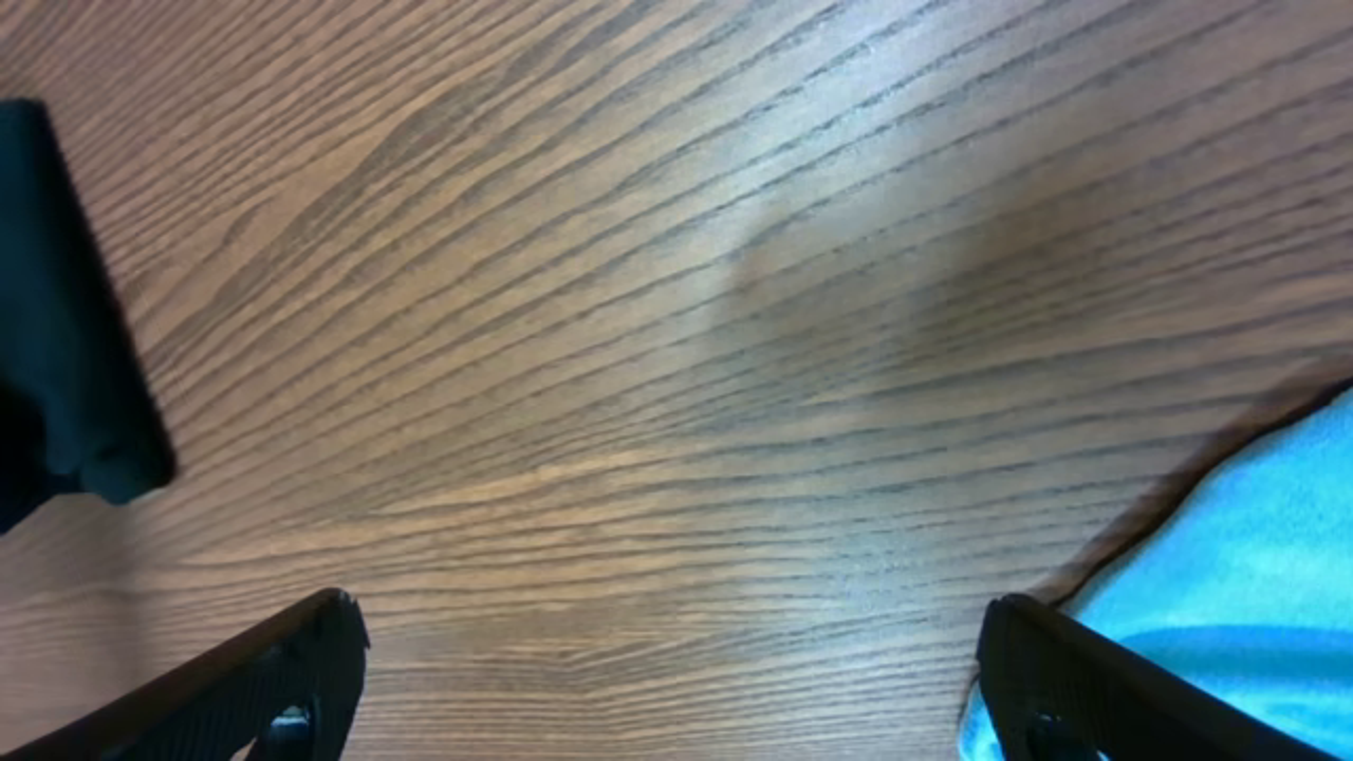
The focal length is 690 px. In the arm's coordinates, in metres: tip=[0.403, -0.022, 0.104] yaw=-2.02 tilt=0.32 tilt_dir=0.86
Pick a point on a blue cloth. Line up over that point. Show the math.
Blue cloth: pixel (1222, 601)
Where the gripper would land: (794, 375)
Offset right in the picture ~ 0.112 m
Offset up in the picture ~ -0.047 m
Picture right, in the arm's axes = (cos(yaw), sin(yaw)) = (cos(-2.02), sin(-2.02)) = (-0.434, -0.901)
Picture up, in the arm's axes = (-sin(yaw), cos(yaw)) = (0.901, -0.434)
Move = offset right * picture right + offset up * picture up = 0.112 * (-0.434, -0.901) + (-0.047) * (0.901, -0.434) = (-0.091, -0.081) m
Goal = tip + move = (0.403, -0.022) + (-0.091, -0.081) = (0.312, -0.103) m
Distance to move = sqrt((-0.091)**2 + (-0.081)**2) = 0.122 m
Lined up to begin with (within 0.02 m)? 0.122 >= 0.02, so no
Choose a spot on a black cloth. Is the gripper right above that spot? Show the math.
Black cloth: pixel (81, 432)
Where the gripper would land: (794, 375)
Offset right in the picture ~ -0.306 m
Offset up in the picture ~ -0.059 m
Picture right, in the arm's axes = (cos(yaw), sin(yaw)) = (cos(-2.02), sin(-2.02)) = (-0.434, -0.901)
Picture up, in the arm's axes = (-sin(yaw), cos(yaw)) = (0.901, -0.434)
Move = offset right * picture right + offset up * picture up = -0.306 * (-0.434, -0.901) + (-0.059) * (0.901, -0.434) = (0.080, 0.301) m
Goal = tip + move = (0.403, -0.022) + (0.080, 0.301) = (0.483, 0.279) m
Distance to move = sqrt(0.080**2 + 0.301**2) = 0.311 m
Lined up (within 0.02 m)? 0.311 >= 0.02, so no
